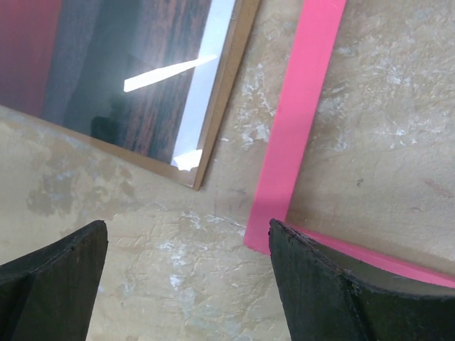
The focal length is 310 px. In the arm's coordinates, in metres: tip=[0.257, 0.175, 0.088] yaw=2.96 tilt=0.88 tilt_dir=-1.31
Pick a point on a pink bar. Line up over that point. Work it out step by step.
Pink bar: pixel (271, 182)
Going straight down, the gripper lands at: (233, 210)
Gap right in the picture ≈ 0.029 m
Gap up in the picture ≈ 0.020 m
Picture right, in the arm's axes = (cos(yaw), sin(yaw)) = (cos(2.96), sin(2.96)) = (-0.984, 0.181)
Picture up, in the arm's axes = (-sin(yaw), cos(yaw)) = (-0.181, -0.984)
Move = gap right · picture right + gap up · picture up = 0.029 · (-0.984, 0.181) + 0.020 · (-0.181, -0.984) = (-0.032, -0.014) m
Target = tip + move = (0.257, 0.175) + (-0.032, -0.014) = (0.225, 0.161) m
Length of the move = √((-0.032)² + (-0.014)²) = 0.035 m
Lined up before the move (within 0.02 m)? 0.035 ≥ 0.02, so no
